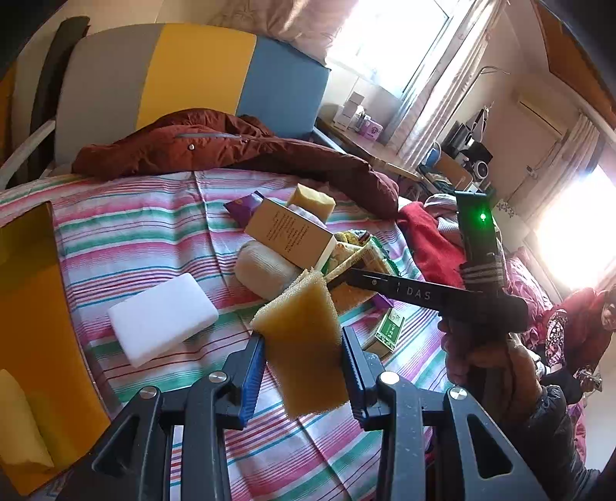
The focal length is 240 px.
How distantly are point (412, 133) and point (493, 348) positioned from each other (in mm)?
1692

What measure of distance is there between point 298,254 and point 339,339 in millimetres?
159

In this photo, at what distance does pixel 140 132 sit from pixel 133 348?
48.0 centimetres

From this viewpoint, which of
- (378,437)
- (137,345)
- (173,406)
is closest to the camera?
(173,406)

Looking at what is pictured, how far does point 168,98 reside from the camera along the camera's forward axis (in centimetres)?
56.9

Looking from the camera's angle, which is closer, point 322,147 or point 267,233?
point 267,233

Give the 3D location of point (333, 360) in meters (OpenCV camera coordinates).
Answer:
(0.015, 0.044, 0.109)

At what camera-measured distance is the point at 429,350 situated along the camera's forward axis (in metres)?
0.307

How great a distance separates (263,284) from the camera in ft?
0.778

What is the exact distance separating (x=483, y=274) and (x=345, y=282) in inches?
5.45

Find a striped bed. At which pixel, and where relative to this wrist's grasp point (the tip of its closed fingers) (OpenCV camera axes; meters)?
[153, 219], offset (-0.197, -0.100, 0.134)

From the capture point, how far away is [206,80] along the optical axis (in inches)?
23.39

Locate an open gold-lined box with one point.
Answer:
(35, 308)

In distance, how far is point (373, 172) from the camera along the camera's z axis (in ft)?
1.598

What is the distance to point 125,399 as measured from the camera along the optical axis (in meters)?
0.130

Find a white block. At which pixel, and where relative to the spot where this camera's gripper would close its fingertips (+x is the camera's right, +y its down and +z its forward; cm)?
(162, 316), offset (-12.2, 0.6, 4.6)

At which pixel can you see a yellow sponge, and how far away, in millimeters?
[304,339], 109 millimeters

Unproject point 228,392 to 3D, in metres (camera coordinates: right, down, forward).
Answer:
(-0.026, 0.043, 0.072)

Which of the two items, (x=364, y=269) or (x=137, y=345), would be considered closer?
(x=137, y=345)

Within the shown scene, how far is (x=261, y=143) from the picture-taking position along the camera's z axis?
1.366 feet

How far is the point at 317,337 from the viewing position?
0.356 ft
